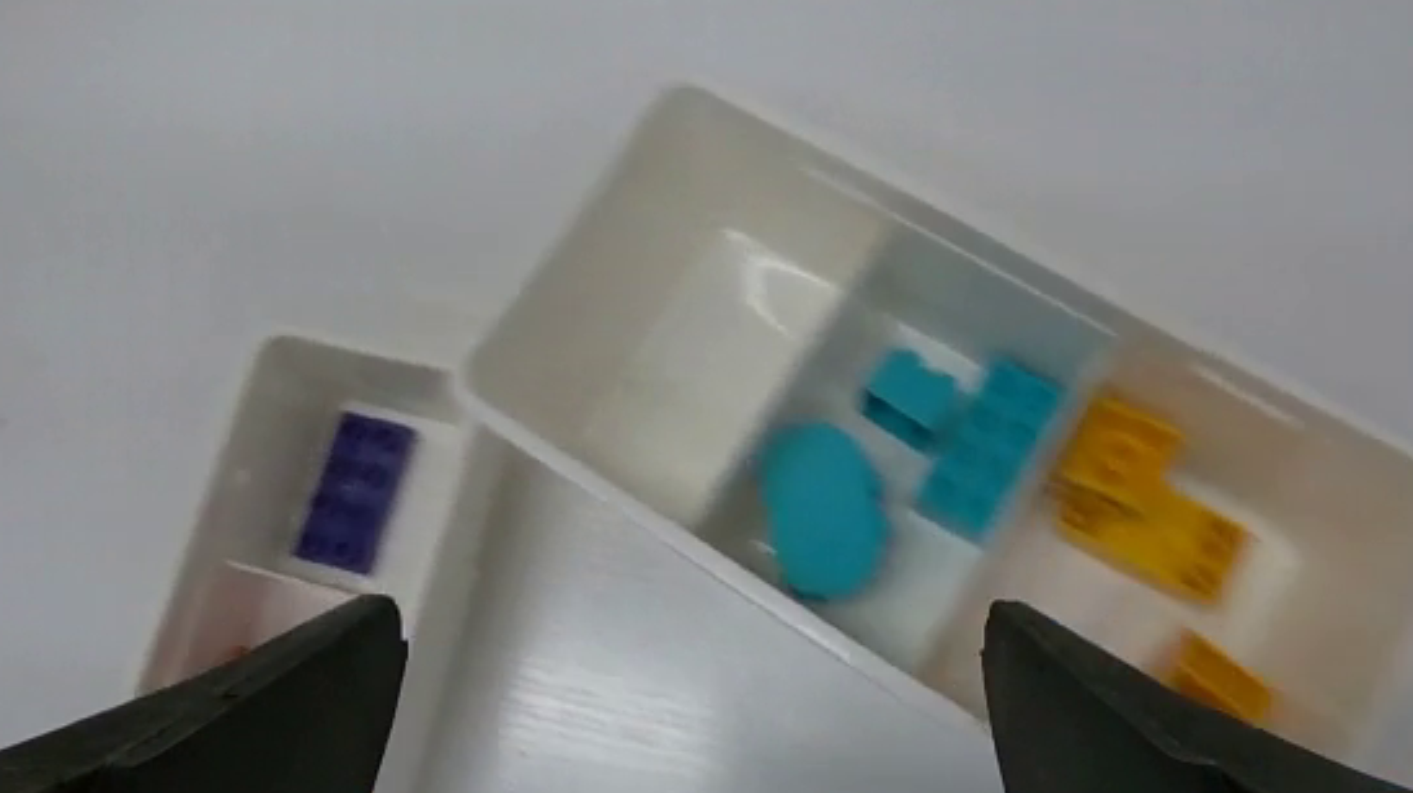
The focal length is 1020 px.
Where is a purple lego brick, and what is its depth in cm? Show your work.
Location: (370, 455)
Endpoints: (331, 566), (381, 419)
Size in pixels = sqrt((381 - 331)^2 + (566 - 419)^2) = 155 px
Actual size: about 6.3 cm
Distance from the camera = focal length * actual size / size in pixels = 1020 * 6.3 / 155 = 41.5 cm
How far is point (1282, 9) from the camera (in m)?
0.423
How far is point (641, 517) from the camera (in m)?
0.317
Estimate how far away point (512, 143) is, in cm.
44.7
